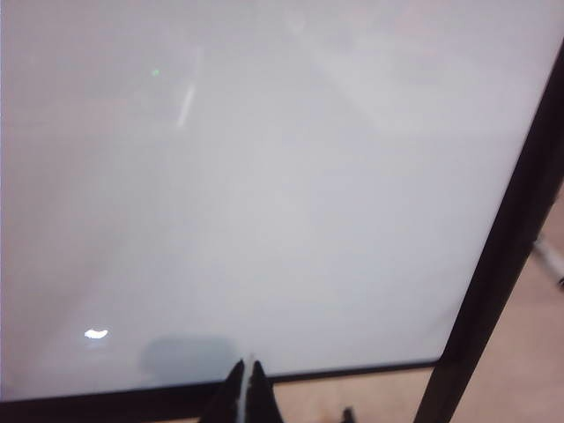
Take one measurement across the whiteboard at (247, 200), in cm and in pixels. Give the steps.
Actual size ≈ 38.1 cm
Endpoints: (6, 200), (500, 200)
Size in pixels = 500 - 6 = 494 px
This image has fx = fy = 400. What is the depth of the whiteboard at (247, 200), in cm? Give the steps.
Depth = focal length × actual size / size in pixels = 400 × 38.1 / 494 = 30.9 cm
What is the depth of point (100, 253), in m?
0.318
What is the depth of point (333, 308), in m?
0.388
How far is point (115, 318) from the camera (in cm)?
35.8
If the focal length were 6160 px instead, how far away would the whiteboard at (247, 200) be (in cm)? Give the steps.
Depth = focal length × actual size / size in pixels = 6160 × 38.1 / 494 = 475.1 cm
